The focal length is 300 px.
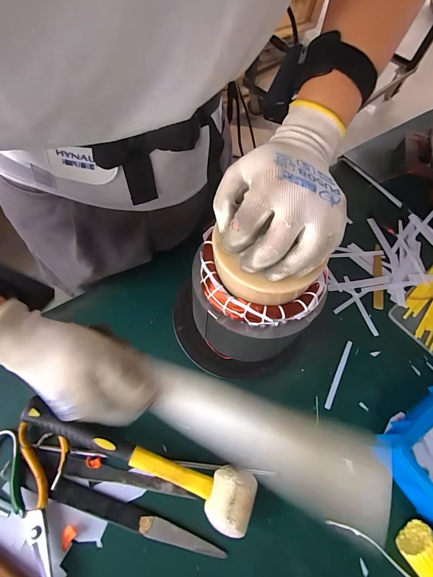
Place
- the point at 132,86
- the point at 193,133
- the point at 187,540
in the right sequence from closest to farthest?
1. the point at 132,86
2. the point at 193,133
3. the point at 187,540

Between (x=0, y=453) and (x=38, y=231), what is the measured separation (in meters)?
0.28

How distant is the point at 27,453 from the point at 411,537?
0.46 metres

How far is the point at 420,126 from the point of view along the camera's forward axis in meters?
0.68

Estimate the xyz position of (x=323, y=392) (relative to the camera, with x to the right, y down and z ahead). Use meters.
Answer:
(0.155, 0.150, 0.436)

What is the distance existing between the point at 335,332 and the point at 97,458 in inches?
14.85

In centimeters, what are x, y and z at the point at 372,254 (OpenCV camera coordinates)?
(28.5, -6.3, 54.4)

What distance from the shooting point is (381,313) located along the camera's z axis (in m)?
0.50

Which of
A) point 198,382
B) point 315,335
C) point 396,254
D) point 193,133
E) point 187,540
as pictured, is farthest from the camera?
point 396,254

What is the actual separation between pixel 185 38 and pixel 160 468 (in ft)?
1.31

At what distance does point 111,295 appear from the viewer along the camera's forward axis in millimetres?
460

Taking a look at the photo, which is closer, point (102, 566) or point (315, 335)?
point (102, 566)

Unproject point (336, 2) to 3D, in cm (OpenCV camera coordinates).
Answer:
(10.7, -25.6, 25.9)

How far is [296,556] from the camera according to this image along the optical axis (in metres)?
0.35

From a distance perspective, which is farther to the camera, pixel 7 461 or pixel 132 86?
pixel 7 461

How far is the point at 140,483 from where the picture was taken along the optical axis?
0.37m

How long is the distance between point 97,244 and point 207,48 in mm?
270

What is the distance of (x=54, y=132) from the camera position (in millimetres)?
202

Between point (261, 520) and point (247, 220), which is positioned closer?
point (247, 220)

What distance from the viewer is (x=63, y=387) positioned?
9.03 inches

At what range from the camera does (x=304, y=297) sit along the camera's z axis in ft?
1.00

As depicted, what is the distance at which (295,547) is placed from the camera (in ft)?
1.17

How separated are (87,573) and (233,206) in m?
0.41
